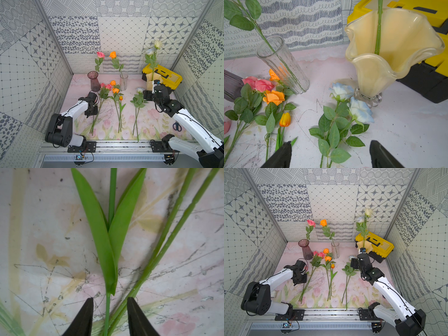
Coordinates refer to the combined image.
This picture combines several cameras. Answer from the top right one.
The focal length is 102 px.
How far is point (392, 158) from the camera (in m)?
0.071
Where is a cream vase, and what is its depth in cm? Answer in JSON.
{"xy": [389, 47], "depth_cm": 22.8}
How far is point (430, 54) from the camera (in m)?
0.143
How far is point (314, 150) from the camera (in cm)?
31.4
